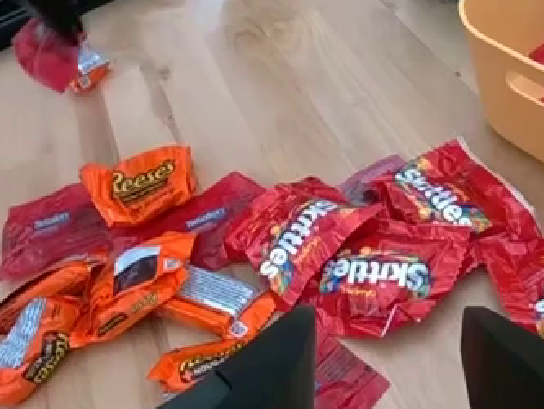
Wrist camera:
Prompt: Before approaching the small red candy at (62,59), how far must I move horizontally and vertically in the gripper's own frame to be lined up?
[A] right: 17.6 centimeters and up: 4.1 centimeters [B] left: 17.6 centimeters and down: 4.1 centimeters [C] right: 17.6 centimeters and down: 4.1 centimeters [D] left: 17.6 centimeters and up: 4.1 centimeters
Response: D

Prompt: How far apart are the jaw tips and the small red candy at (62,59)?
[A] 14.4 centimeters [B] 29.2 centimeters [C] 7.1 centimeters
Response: B

